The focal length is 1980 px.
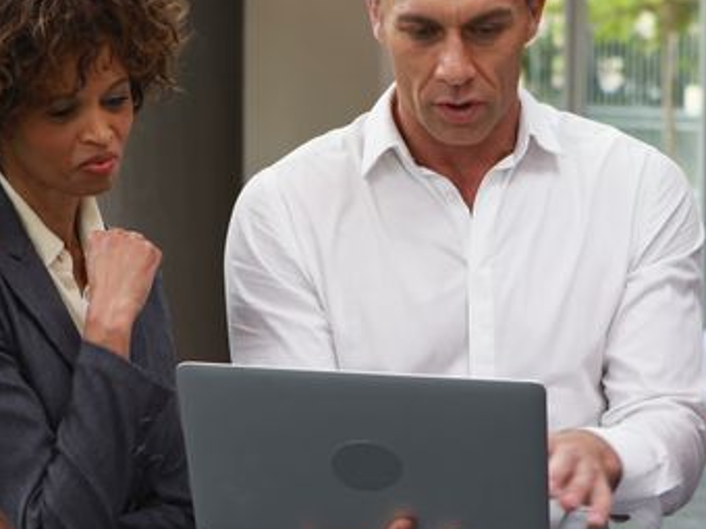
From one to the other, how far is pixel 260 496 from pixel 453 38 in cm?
78

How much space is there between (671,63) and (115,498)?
1451 centimetres

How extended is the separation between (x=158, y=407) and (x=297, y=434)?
304mm

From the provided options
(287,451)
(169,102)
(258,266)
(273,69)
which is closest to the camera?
(287,451)

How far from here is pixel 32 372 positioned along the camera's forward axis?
8.79 ft

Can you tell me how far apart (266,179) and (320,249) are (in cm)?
15

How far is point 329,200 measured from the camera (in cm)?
314

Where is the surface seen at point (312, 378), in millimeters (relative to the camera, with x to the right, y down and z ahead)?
(-50, 141, 2457)

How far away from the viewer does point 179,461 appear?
9.27 feet

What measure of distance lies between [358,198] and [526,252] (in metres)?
0.28

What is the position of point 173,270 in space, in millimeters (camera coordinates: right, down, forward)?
(-882, 30, 9783)

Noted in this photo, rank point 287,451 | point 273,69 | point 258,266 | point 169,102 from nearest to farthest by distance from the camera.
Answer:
point 287,451 < point 258,266 < point 169,102 < point 273,69

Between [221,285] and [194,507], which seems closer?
[194,507]

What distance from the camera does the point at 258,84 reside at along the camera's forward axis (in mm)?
12495

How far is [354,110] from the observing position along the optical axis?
1206 cm

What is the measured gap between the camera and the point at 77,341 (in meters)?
2.74

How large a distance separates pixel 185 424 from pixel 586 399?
75 cm

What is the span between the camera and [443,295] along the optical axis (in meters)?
3.07

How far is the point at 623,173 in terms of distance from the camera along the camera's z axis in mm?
3123

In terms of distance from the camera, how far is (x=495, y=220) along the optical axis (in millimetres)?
3114

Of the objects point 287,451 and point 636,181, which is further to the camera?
point 636,181

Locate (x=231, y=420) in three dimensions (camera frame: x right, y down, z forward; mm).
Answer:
(-153, 197, 2514)

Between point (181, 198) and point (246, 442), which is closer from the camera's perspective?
point (246, 442)
